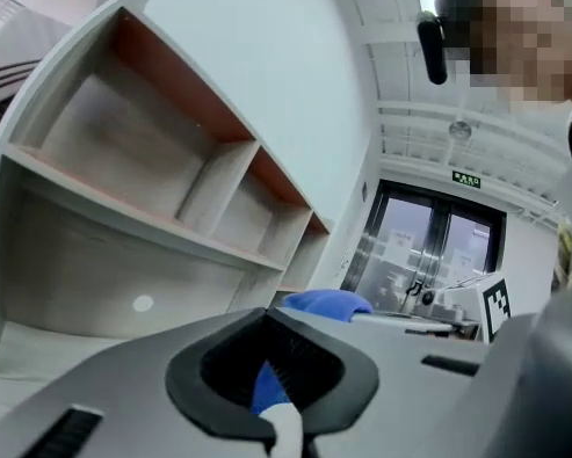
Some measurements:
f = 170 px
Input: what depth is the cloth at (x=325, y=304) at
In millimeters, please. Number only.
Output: 147
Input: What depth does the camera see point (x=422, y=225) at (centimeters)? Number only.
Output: 214.2
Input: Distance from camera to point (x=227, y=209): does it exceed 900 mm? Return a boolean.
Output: False
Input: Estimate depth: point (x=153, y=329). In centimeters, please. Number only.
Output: 35.5
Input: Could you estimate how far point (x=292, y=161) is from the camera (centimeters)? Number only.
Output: 63.7
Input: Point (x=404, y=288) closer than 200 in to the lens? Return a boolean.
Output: True
